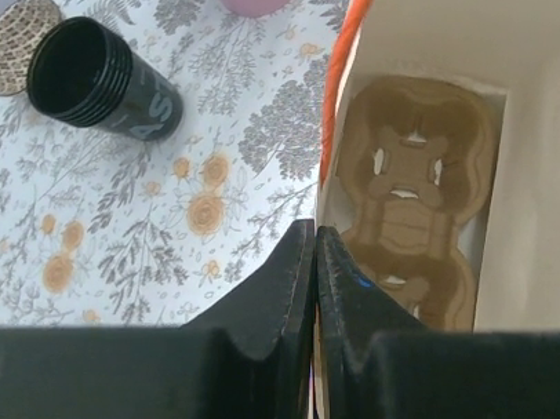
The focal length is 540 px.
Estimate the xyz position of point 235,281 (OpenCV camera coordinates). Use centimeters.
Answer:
(-3.8, 6.3, 48.3)

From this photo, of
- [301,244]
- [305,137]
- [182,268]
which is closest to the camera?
[301,244]

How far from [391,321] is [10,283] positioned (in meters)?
0.607

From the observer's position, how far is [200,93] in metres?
0.538

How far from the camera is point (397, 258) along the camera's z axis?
34.1 centimetres

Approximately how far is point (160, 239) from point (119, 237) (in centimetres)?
5.1

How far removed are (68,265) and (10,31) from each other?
26.4cm

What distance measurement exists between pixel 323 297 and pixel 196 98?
0.467 meters

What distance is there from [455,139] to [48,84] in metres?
0.346

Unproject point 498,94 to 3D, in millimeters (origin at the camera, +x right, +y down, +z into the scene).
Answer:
(143, -75, 339)

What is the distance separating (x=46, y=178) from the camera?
61.0cm

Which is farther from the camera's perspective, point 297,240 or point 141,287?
point 141,287

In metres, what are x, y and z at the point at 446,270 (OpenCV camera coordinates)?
(0.104, 0.038, 0.334)

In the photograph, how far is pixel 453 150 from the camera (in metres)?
0.351

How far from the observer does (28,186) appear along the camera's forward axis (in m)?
0.619

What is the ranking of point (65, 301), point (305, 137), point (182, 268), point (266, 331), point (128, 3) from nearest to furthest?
1. point (266, 331)
2. point (305, 137)
3. point (182, 268)
4. point (65, 301)
5. point (128, 3)

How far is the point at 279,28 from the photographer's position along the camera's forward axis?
20.13 inches

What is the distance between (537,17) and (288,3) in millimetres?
289

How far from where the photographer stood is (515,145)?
1.063 ft

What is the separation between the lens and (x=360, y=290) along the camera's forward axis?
0.313 feet

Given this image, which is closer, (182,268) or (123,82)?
(123,82)

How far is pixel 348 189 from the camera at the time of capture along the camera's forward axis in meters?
0.346

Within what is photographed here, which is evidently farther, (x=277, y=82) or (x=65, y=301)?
(x=65, y=301)
